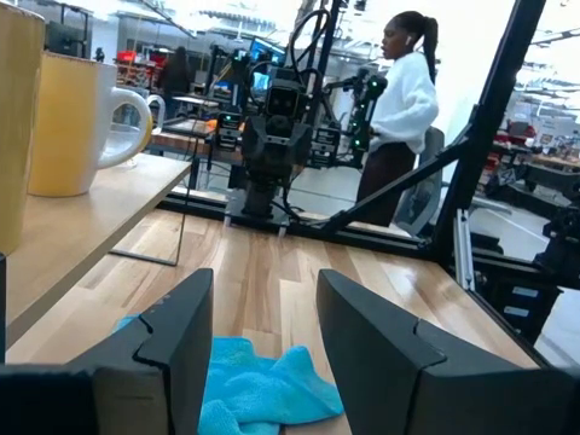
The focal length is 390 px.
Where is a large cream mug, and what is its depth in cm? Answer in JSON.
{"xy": [81, 97], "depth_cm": 26.8}
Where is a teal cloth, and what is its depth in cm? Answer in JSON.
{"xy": [266, 393], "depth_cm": 30.9}
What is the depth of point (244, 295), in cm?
50.7
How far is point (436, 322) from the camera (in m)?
0.527
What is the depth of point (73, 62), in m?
0.259
